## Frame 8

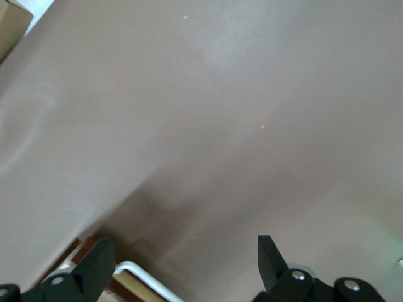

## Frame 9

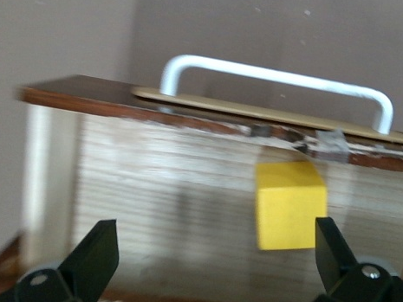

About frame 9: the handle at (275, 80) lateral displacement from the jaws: right 1.4 inches
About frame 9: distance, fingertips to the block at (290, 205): 3.1 inches
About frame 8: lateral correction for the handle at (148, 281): left
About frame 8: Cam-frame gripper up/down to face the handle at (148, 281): down
